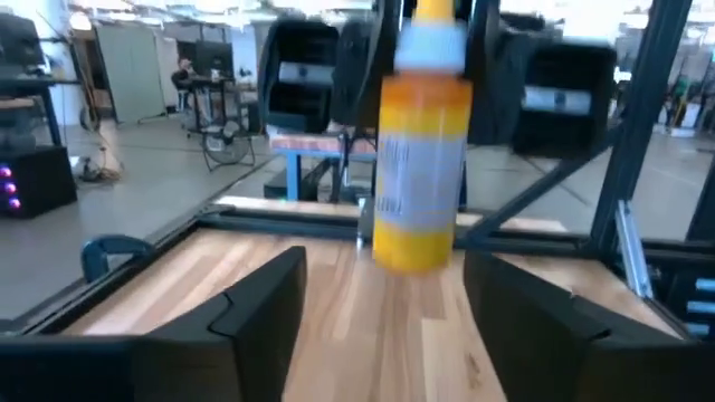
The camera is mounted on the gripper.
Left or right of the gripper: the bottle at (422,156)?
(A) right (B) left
(A)
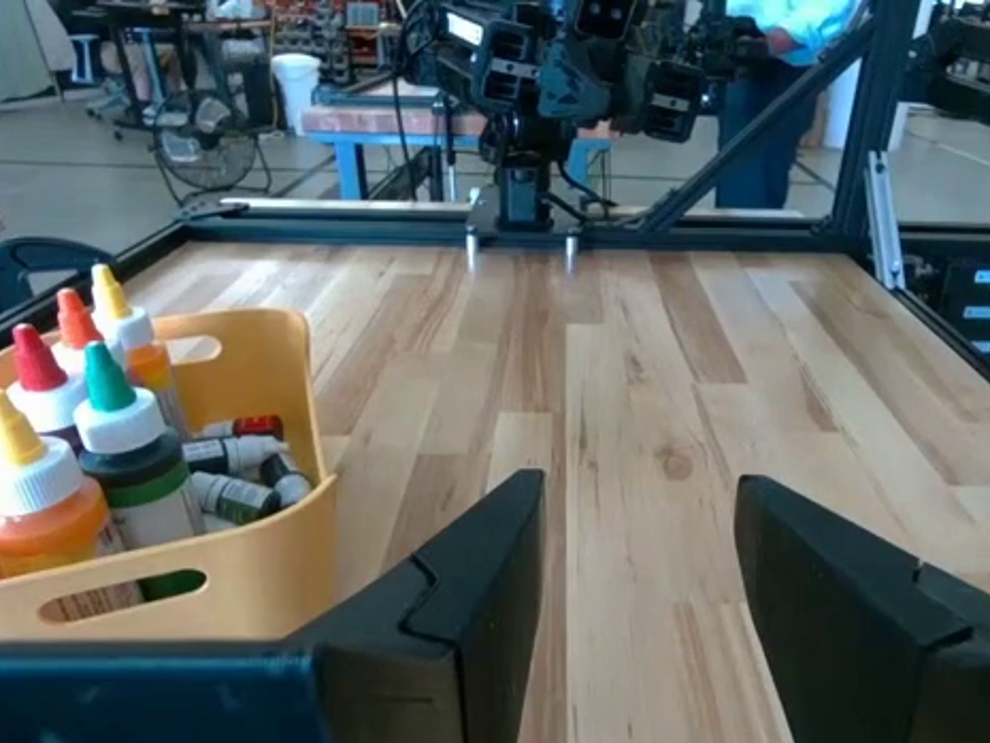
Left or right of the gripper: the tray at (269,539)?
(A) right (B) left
(B)
